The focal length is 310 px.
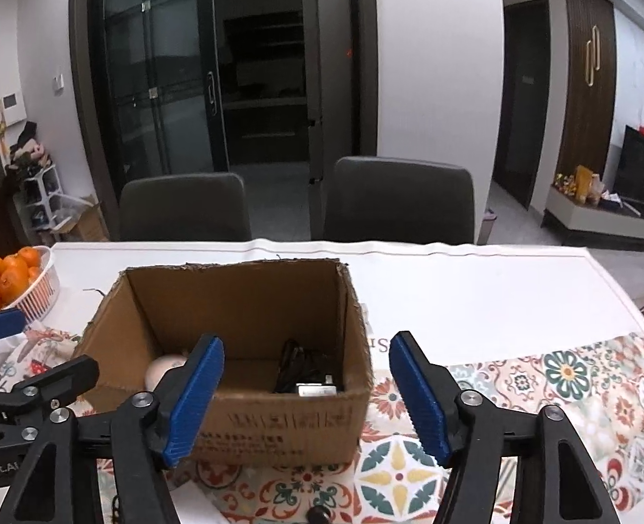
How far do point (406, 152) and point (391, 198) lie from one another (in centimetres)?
68.1

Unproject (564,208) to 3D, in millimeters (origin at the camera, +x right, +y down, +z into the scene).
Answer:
(1926, -412, 1846)

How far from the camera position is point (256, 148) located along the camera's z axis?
3.142m

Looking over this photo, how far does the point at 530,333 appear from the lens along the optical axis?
15.21 inches

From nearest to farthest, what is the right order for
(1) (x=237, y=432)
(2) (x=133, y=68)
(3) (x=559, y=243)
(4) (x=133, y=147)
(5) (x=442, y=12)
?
(1) (x=237, y=432) → (5) (x=442, y=12) → (2) (x=133, y=68) → (4) (x=133, y=147) → (3) (x=559, y=243)

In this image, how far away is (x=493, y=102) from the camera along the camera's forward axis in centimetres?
111.4

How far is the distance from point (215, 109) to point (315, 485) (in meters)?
1.485

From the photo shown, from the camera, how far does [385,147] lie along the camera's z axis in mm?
1276

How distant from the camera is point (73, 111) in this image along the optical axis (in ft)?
3.692

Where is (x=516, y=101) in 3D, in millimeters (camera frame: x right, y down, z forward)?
(2067, -1662, 2430)

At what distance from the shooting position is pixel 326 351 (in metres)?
0.345

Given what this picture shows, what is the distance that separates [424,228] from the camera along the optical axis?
2.407ft

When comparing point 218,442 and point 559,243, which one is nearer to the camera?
point 218,442

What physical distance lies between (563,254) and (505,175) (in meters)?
2.946

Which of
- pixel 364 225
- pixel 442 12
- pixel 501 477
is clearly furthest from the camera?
pixel 442 12

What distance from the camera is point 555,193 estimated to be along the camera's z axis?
1950 millimetres

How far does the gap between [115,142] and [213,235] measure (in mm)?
1311

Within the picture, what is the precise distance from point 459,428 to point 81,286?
2.217ft

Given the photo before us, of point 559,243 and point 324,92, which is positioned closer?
point 324,92

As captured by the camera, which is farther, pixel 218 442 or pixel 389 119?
pixel 389 119

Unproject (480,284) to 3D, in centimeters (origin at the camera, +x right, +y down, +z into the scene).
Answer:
(27.9, 4.0, 48.9)

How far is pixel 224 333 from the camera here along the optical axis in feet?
1.078

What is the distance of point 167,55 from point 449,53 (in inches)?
51.68
